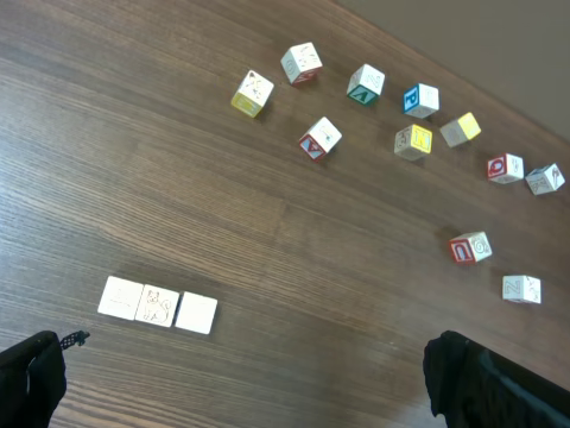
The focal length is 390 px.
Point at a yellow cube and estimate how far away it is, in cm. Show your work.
Pixel: (413, 137)
Edges: (396, 142), (431, 142)
Span in pixels = 431 − 396 = 35 px
Real span ≈ 4.0 cm
Depth = focal length × real span / span in pixels = 390 × 4.0 / 35 = 44.6 cm
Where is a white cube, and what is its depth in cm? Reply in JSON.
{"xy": [545, 178], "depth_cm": 52.7}
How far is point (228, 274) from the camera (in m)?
0.377
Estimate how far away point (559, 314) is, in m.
0.523
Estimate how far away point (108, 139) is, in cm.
36.2
